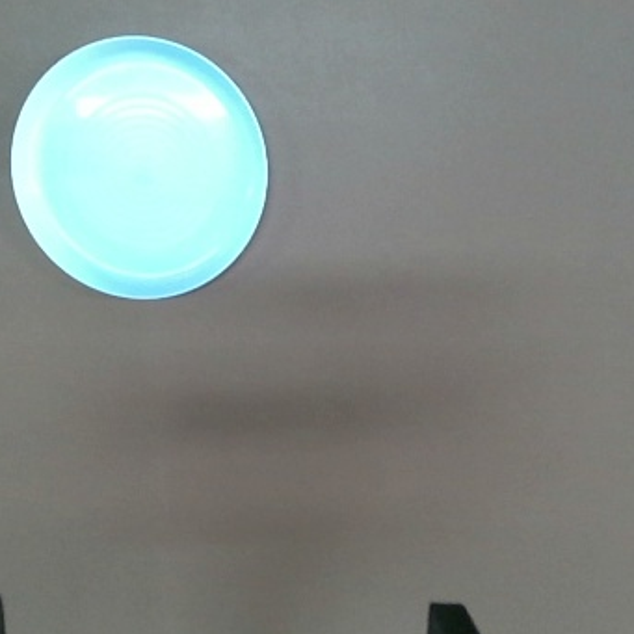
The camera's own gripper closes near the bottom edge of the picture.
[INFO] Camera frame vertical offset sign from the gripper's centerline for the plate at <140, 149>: up
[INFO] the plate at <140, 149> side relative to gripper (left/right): left
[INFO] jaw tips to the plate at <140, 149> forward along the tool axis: 15.3 inches
